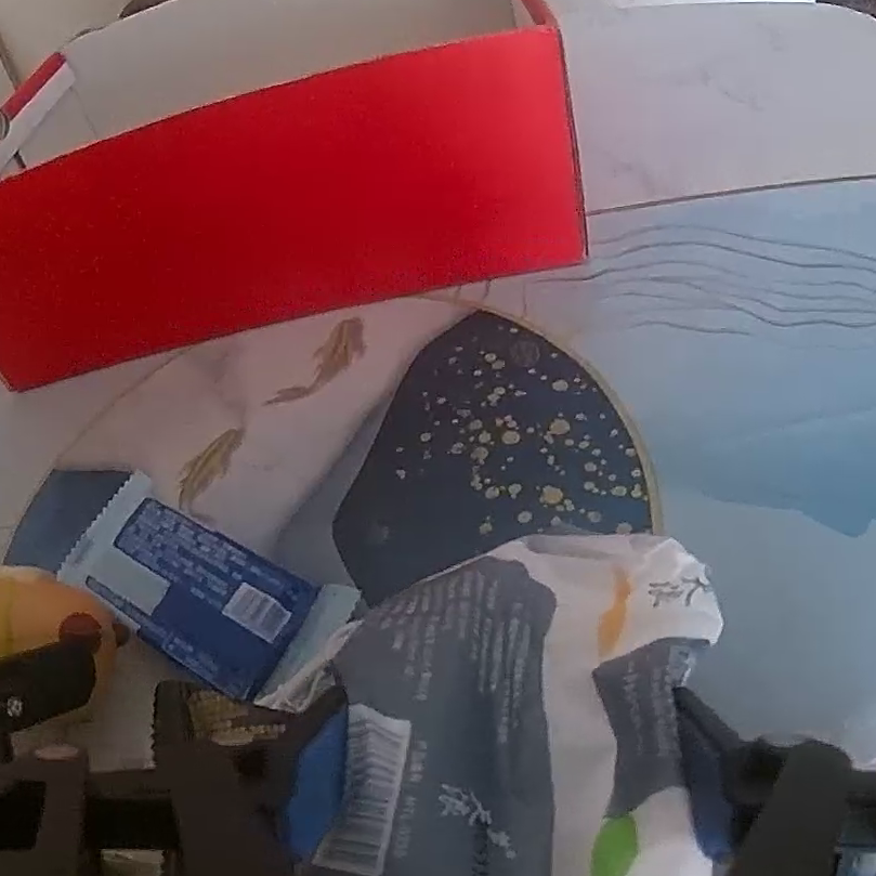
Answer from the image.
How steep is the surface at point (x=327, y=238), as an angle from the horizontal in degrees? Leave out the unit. 86
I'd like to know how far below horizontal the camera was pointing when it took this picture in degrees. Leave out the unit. 46
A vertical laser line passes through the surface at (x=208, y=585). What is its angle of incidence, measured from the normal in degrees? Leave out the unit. 9
